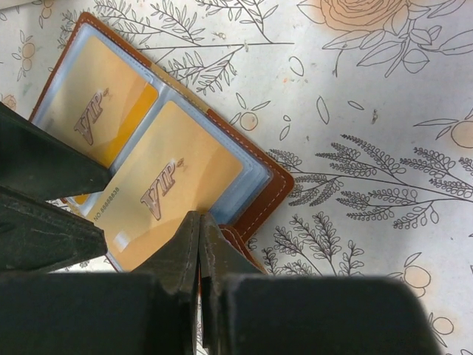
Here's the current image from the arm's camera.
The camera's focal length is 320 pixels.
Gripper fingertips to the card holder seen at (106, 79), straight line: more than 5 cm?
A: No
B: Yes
B
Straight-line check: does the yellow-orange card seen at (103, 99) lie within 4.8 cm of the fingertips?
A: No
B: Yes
A
